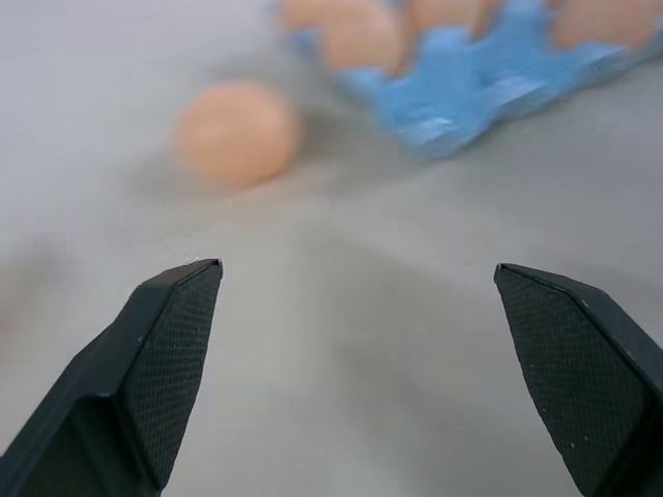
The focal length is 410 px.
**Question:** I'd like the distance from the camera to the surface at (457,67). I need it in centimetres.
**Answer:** 18.1

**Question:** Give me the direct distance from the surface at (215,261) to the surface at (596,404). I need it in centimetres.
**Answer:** 8.3

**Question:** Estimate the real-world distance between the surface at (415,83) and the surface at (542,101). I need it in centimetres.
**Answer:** 6.5

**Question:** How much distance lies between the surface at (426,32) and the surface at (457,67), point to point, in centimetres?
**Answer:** 2.4

